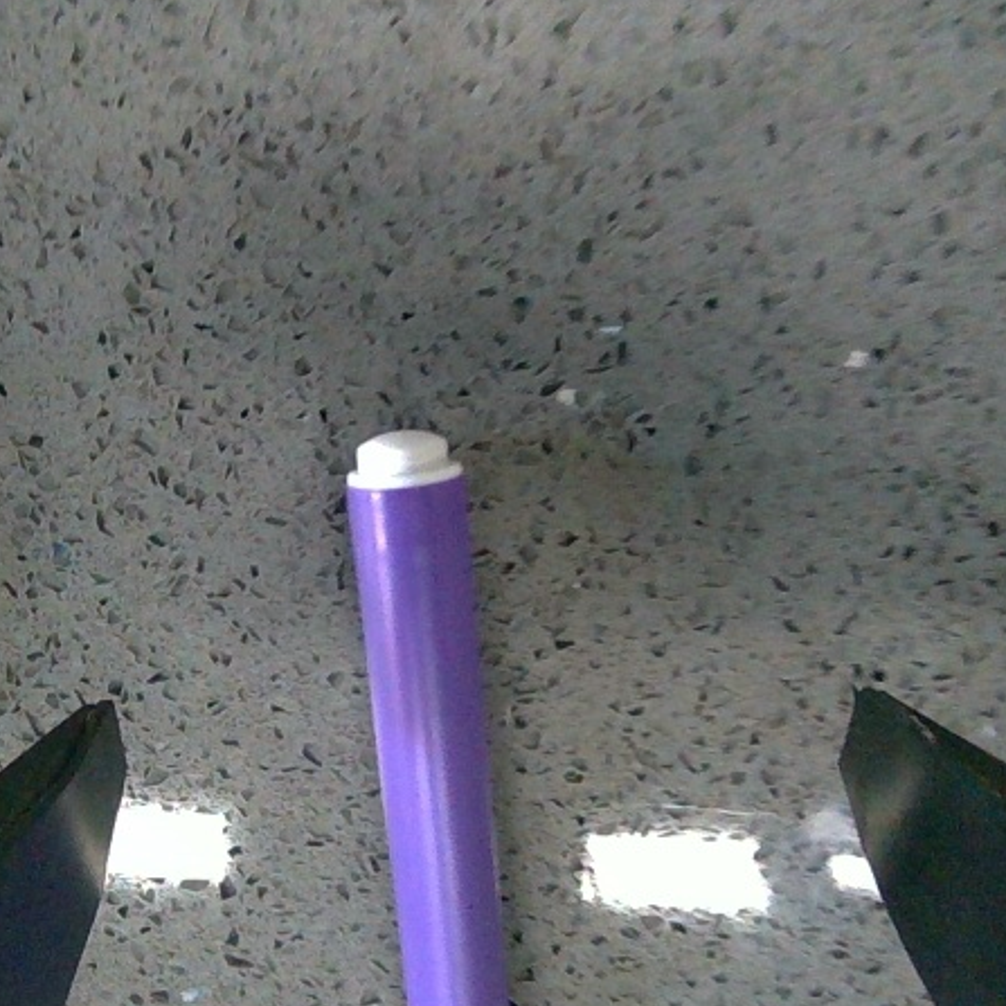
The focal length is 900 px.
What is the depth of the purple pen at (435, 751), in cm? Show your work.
Actual size ≈ 1.5 cm
Edges: (378, 756), (486, 747)
Apparent size = √((486 − 378)² + (756 − 747)²) = 108 px
Depth = focal length × actual size / apparent size = 900 × 1.5 / 108 = 12.5 cm
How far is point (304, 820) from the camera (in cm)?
13.7
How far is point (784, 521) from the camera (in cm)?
12.5
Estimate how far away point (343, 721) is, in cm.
13.5
